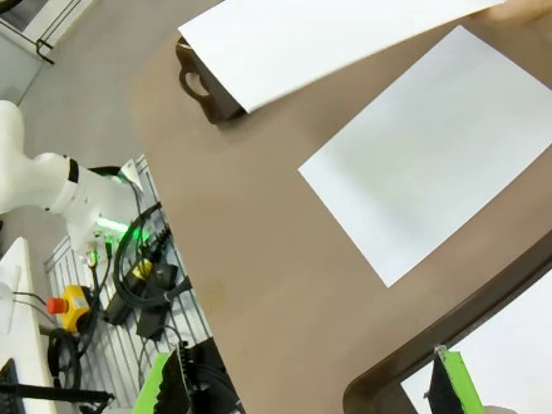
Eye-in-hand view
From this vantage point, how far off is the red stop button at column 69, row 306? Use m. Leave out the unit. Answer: 0.913
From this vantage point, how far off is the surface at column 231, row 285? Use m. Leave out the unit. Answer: 0.596
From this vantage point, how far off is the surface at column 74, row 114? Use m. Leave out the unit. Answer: 2.921
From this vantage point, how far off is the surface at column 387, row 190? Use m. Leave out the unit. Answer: 0.519
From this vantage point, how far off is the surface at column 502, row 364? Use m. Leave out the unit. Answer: 0.376
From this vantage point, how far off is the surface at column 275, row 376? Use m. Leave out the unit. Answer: 0.511
